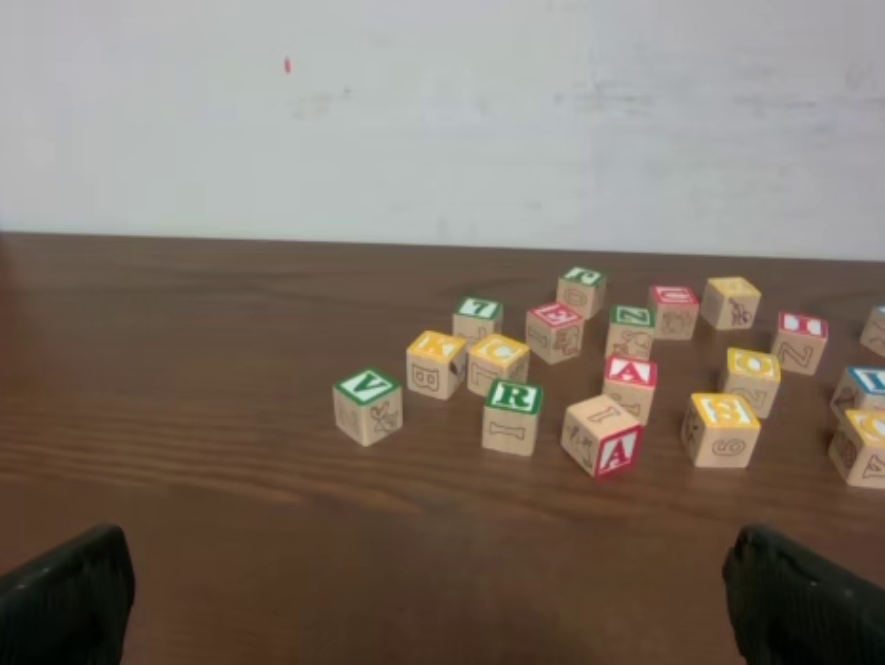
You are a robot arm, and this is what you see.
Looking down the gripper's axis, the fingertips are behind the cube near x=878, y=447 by 19 centimeters.
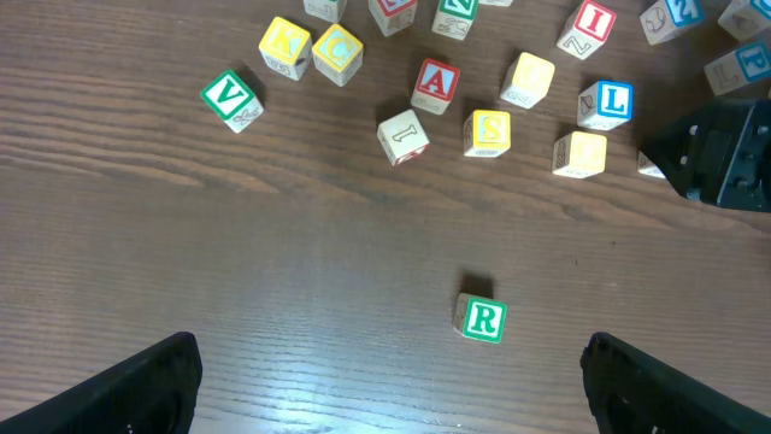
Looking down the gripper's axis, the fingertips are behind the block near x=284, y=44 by 25 centimeters.
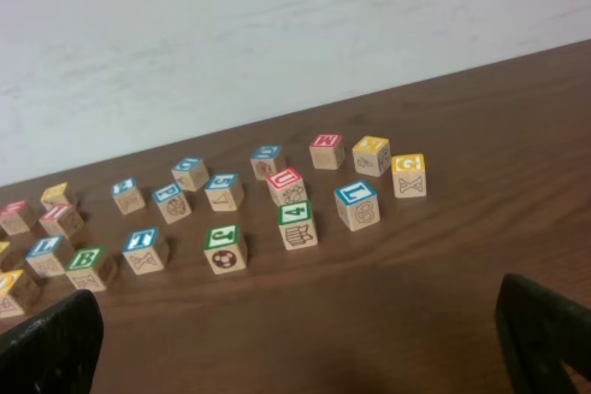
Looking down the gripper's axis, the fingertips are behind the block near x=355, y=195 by 24 centimeters.
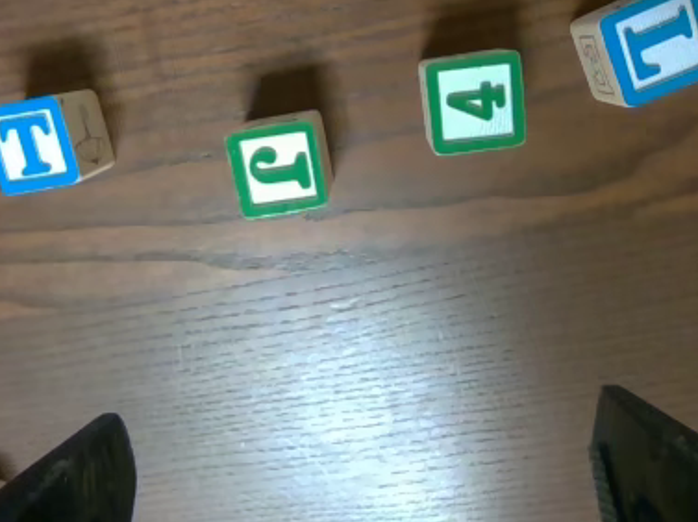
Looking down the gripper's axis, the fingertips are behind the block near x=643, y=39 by 12 centimeters.
